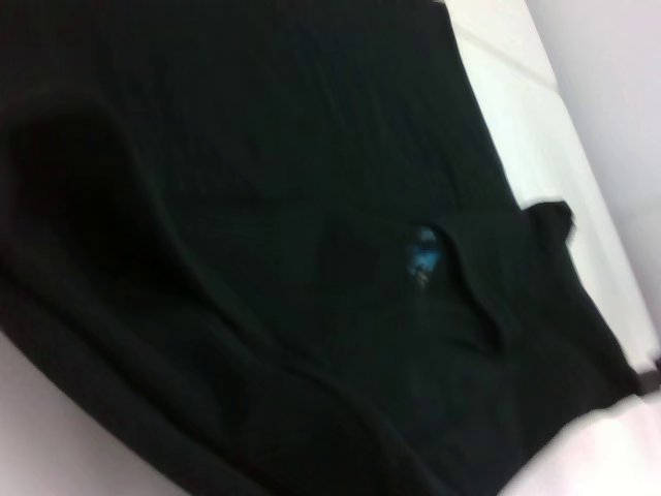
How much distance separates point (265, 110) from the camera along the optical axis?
1.074ft

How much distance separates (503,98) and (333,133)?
1.214 ft

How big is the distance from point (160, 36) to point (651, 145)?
0.771 meters

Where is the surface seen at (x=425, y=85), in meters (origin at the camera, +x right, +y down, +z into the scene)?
(0.079, -0.130, 0.492)

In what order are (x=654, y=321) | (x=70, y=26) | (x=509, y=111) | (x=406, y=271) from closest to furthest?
1. (x=70, y=26)
2. (x=406, y=271)
3. (x=509, y=111)
4. (x=654, y=321)

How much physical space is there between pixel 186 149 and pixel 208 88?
41 millimetres

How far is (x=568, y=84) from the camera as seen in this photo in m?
0.918

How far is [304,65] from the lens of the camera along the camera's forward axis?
0.369 metres

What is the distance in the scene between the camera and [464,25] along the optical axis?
664 millimetres

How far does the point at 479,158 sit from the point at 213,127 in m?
0.290

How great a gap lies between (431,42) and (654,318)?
1.810 ft

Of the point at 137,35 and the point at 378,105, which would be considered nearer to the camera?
the point at 137,35

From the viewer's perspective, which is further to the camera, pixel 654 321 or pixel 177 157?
pixel 654 321

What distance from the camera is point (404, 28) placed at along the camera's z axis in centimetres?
50.5

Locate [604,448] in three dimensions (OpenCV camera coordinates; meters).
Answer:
(0.231, 0.162, 0.522)

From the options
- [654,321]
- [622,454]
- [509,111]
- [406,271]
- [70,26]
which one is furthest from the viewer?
[654,321]

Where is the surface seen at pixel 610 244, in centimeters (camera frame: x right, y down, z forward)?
(36.2, -0.9, 80.1)

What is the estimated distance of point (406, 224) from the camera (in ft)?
1.277

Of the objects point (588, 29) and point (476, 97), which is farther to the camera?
point (588, 29)

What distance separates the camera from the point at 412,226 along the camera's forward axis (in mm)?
393

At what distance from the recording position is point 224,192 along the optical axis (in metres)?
0.284

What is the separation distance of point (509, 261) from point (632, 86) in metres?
0.528

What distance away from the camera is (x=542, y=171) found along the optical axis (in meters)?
0.685
